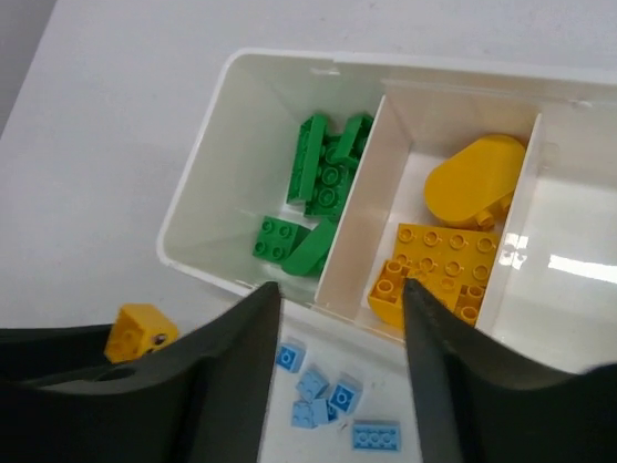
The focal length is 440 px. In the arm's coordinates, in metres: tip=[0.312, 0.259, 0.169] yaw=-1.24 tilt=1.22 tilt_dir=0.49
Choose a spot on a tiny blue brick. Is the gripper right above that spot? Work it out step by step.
Tiny blue brick: pixel (370, 435)
Where the gripper would land: (438, 329)
Gap right in the image ≈ -0.048 m
Gap up in the image ≈ -0.063 m
Image right, in the arm's axes = (cos(yaw), sin(yaw)) = (cos(-1.24), sin(-1.24)) = (0.325, -0.946)
Image up, in the arm's axes = (-sin(yaw), cos(yaw)) = (0.946, 0.325)
Move = gap right × image right + gap up × image up = -0.048 × (0.325, -0.946) + (-0.063) × (0.946, 0.325) = (-0.075, 0.025) m
New position = tip + move = (0.312, 0.259) + (-0.075, 0.025) = (0.237, 0.284) m
Distance to move = √((-0.075)² + 0.025²) = 0.079 m
Lined up (within 0.02 m)? 0.079 ≥ 0.02, so no
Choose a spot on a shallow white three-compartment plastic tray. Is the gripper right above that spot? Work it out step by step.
Shallow white three-compartment plastic tray: pixel (596, 280)
Where the gripper would land: (438, 329)
Gap right in the image ≈ 0.092 m
Gap up in the image ≈ 0.022 m
Image right, in the arm's axes = (cos(yaw), sin(yaw)) = (cos(-1.24), sin(-1.24)) = (0.325, -0.946)
Image up, in the arm's axes = (-sin(yaw), cos(yaw)) = (0.946, 0.325)
Move = gap right × image right + gap up × image up = 0.092 × (0.325, -0.946) + 0.022 × (0.946, 0.325) = (0.051, -0.080) m
New position = tip + move = (0.312, 0.259) + (0.051, -0.080) = (0.363, 0.179) m
Distance to move = √(0.051² + (-0.080)²) = 0.095 m
Lined up (within 0.02 m)? 0.095 ≥ 0.02, so no
